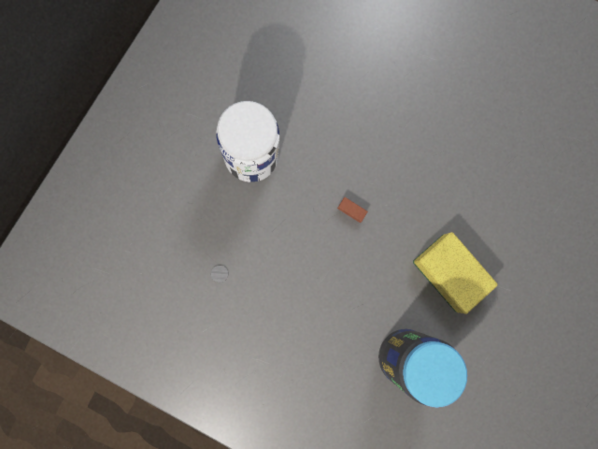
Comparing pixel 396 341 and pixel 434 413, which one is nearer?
pixel 396 341

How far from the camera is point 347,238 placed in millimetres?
716

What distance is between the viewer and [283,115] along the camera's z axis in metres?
0.73

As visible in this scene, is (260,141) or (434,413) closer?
(260,141)

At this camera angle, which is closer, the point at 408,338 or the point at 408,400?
the point at 408,338

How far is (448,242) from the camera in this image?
685 millimetres

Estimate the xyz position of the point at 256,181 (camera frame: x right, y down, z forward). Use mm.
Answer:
(-62, -64, 708)

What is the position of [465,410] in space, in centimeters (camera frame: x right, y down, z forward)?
(24.0, 26.7, 69.7)

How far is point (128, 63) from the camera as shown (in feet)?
2.38

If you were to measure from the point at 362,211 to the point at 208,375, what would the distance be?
0.32 metres

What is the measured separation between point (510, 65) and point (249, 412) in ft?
2.16

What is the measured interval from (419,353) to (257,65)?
475mm

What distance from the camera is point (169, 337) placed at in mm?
685

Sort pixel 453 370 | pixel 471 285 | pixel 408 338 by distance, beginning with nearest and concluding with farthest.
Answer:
pixel 453 370 → pixel 408 338 → pixel 471 285

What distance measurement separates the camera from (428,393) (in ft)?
1.84

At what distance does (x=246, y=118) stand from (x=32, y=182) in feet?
1.25

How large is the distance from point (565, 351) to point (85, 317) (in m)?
0.70

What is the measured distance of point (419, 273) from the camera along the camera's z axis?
716mm

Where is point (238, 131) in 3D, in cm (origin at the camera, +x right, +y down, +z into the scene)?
(-7.3, -11.3, 59.0)

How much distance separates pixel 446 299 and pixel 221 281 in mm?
328

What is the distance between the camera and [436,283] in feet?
2.26

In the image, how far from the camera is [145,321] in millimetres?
685

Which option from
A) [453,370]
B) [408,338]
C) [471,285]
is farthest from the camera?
[471,285]
